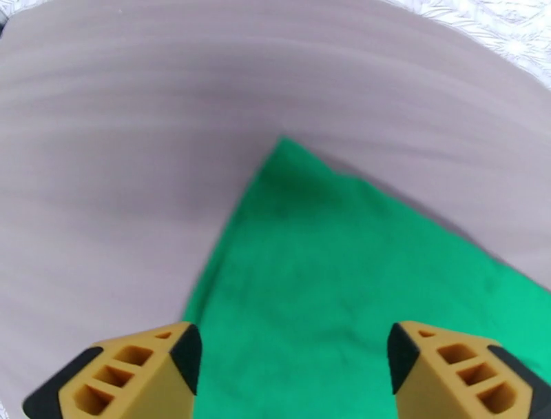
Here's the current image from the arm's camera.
distance from camera to the spot at pixel (441, 170) = 7 inches
farther from viewpoint the spot at pixel (355, 88) vs the spot at pixel (95, 347) = the spot at pixel (355, 88)
distance camera to the spot at pixel (274, 220) = 6 inches
the spot at pixel (399, 58) camera distance = 7 inches
